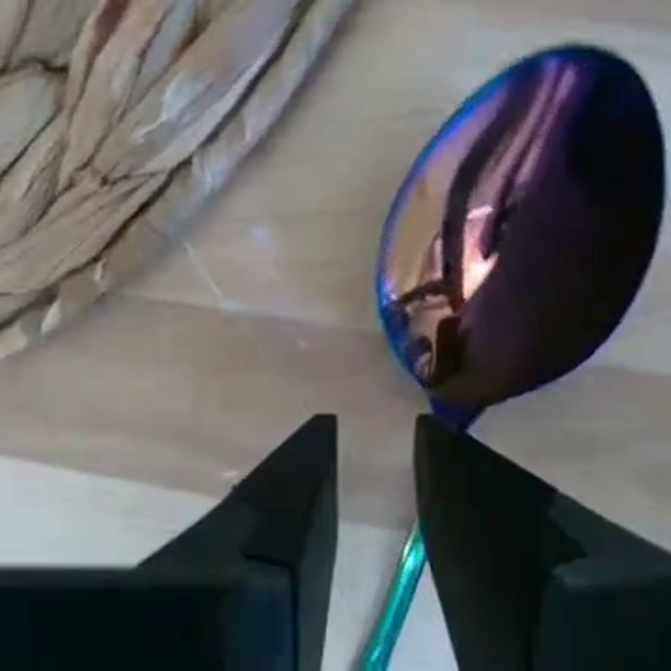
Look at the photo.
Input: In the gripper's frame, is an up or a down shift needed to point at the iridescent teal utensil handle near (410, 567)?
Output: Down.
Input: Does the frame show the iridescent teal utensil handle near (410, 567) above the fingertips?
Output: No.
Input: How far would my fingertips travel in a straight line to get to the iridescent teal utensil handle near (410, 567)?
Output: 4.8 cm.
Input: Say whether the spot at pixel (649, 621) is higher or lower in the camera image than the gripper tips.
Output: Lower.
